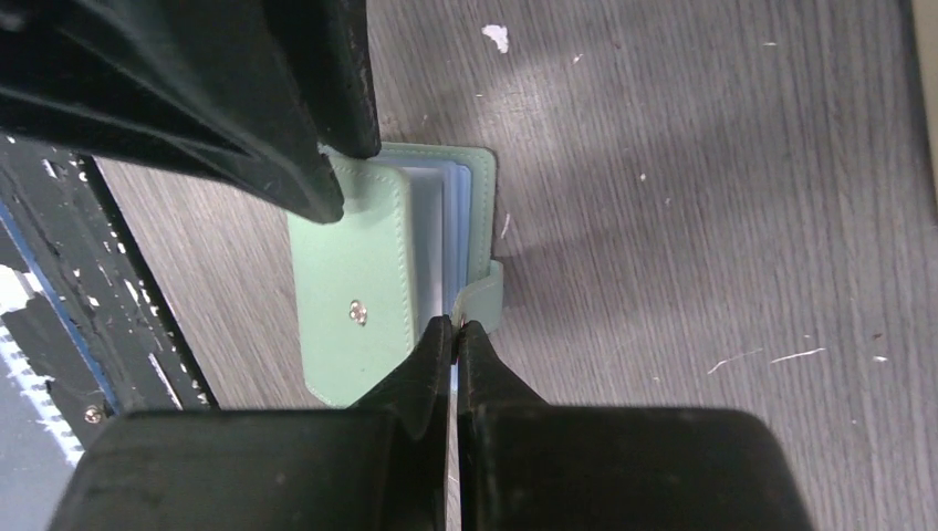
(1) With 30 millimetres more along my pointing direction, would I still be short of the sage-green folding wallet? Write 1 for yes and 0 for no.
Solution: 0
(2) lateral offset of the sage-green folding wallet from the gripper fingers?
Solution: About 20 millimetres to the left, I think.
